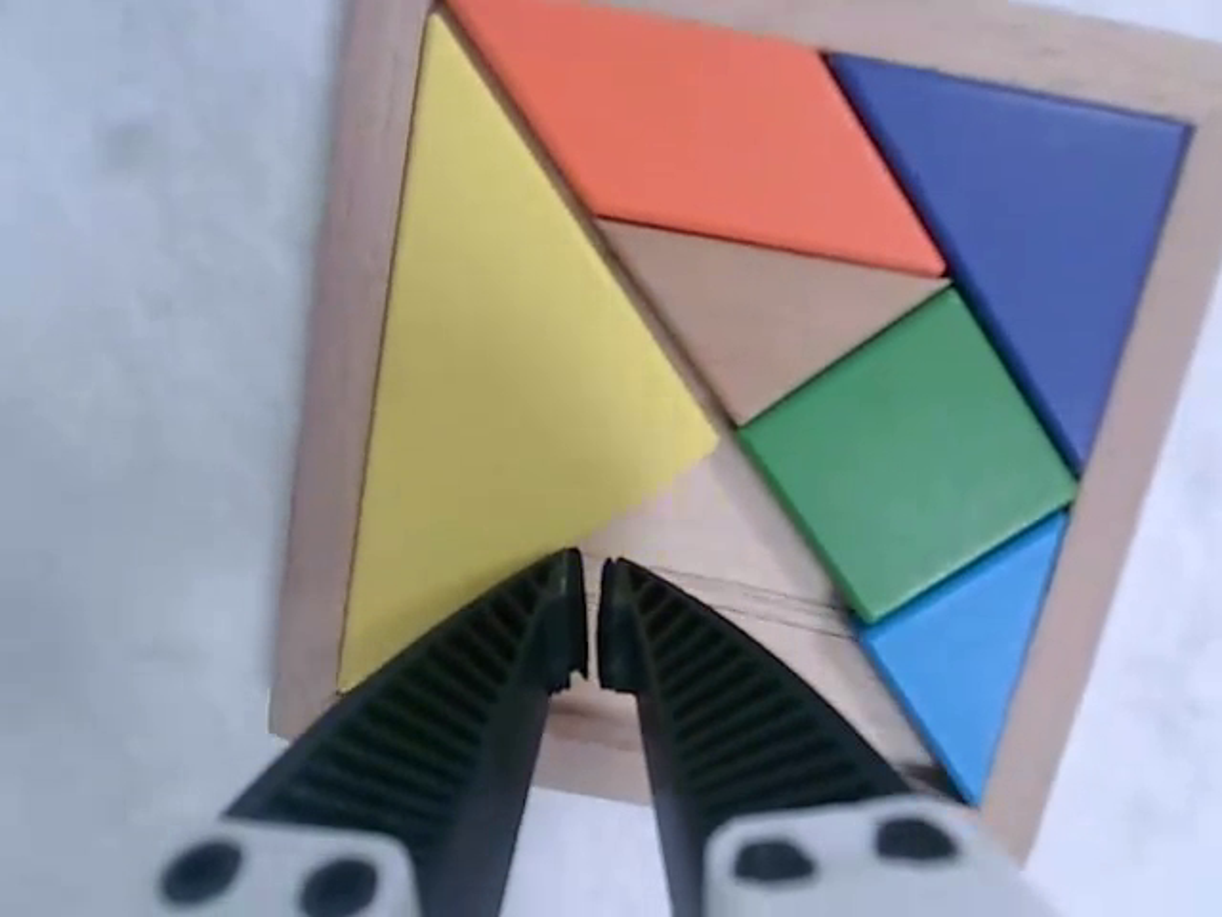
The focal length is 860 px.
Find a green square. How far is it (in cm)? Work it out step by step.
Location: (909, 457)
Endpoints: (802, 532), (1016, 389)
Span in the image = √((1016 - 802)² + (532 - 389)²) = 257 px
Physical span ≈ 3.6 cm
Distance = focal length · physical span / span in the image = 860 · 3.6 / 257 = 12.0 cm
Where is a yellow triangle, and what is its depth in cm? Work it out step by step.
Location: (531, 411)
Endpoints: (382, 351), (686, 392)
Span in the image = √((686 - 382)² + (392 - 351)²) = 307 px
Physical span ≈ 4.5 cm
Distance = focal length · physical span / span in the image = 860 · 4.5 / 307 = 12.6 cm
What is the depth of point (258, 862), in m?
0.074
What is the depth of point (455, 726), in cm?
9.5
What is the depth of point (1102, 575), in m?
0.128
